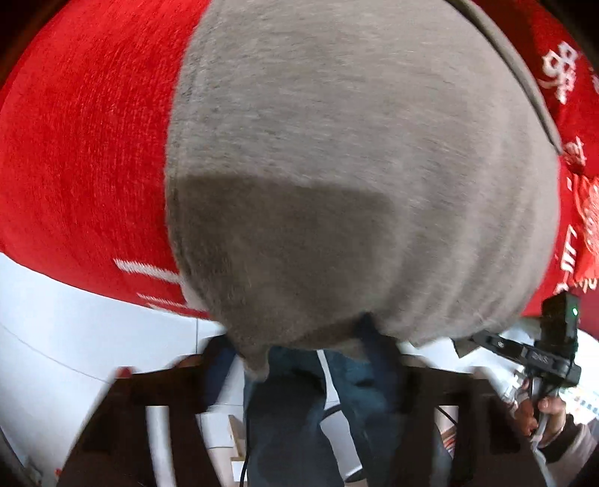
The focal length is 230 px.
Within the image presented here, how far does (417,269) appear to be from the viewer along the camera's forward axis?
0.086 m

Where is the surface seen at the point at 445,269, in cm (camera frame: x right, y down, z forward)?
(6.4, 0.7, 8.8)

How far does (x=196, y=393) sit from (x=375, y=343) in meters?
0.070

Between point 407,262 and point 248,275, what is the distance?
5.9 centimetres

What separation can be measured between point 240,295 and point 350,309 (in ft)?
0.149

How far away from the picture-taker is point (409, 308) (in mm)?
99

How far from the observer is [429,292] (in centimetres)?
9.5

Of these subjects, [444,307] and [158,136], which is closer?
[158,136]

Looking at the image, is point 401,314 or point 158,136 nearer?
point 158,136

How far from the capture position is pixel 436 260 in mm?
84

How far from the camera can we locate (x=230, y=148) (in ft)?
0.177

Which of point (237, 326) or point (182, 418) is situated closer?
point (182, 418)

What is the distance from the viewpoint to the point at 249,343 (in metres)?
0.089

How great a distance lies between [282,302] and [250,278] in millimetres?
16

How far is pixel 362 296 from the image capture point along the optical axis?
8.9cm

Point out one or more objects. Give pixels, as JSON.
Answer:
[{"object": "small grey fleecy garment", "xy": [359, 157]}, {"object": "red cloth", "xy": [82, 150]}]

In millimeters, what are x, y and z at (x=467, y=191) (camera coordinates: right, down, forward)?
(62, -24, 68)

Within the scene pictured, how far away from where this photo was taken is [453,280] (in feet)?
0.305
